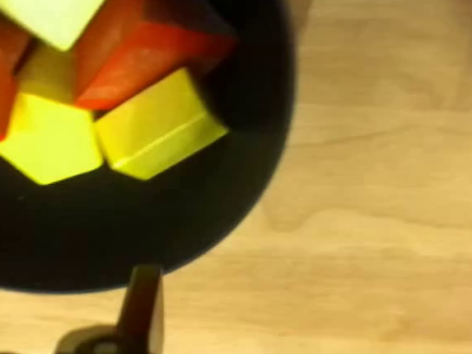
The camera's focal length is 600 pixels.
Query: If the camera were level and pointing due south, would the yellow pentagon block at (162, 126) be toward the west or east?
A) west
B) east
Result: B)
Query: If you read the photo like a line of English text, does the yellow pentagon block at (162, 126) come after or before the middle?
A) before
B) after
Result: A)
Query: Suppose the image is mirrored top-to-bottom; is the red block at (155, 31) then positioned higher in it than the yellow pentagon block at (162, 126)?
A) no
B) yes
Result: A)
